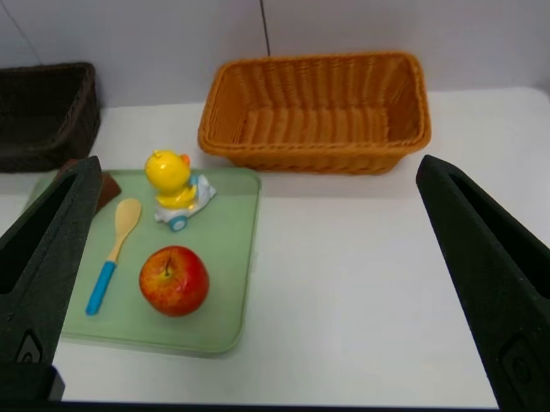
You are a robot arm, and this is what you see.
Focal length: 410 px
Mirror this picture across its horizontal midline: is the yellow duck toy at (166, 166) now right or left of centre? Left
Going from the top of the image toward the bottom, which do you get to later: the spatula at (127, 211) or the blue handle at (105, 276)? The blue handle
